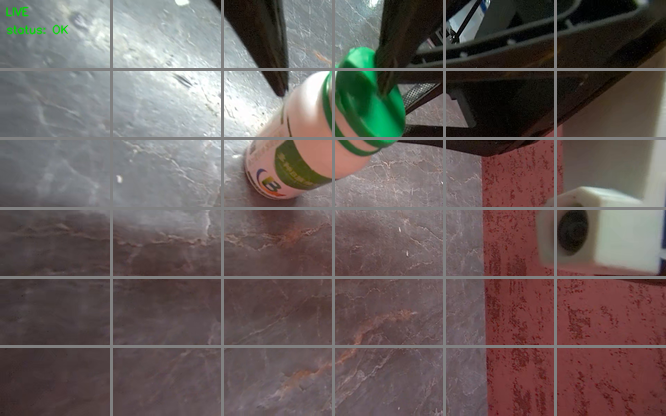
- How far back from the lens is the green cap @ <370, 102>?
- 9.8 cm
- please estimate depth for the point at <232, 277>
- 15.6 cm
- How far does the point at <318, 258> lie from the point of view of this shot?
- 20.2 cm
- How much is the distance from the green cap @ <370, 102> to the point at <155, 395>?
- 17.6 cm
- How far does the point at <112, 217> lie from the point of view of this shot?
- 12.3 cm
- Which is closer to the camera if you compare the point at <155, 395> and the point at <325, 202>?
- the point at <155, 395>
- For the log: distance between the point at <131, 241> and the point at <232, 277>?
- 5.8 cm
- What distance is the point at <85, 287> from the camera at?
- 11.4 cm
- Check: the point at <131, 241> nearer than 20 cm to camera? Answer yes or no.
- yes
